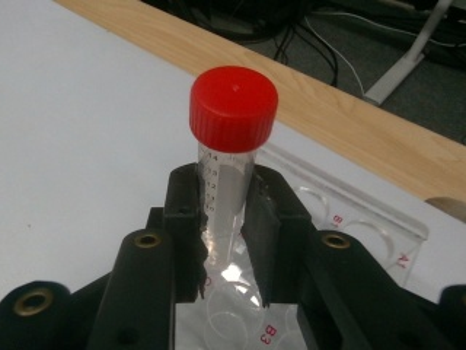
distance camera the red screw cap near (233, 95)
61 mm
